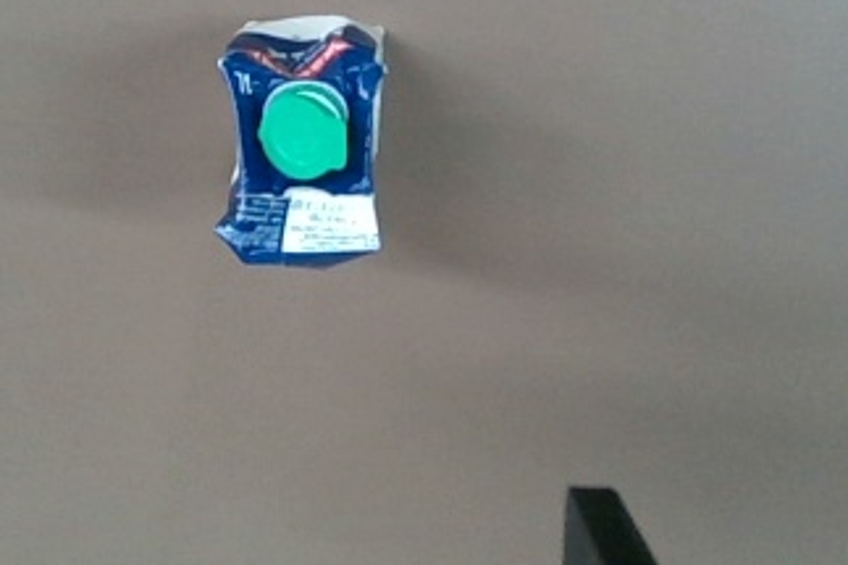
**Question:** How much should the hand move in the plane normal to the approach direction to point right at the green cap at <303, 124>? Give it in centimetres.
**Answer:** 0.1 left, 4.3 up

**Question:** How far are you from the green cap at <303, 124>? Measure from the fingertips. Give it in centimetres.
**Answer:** 20.2

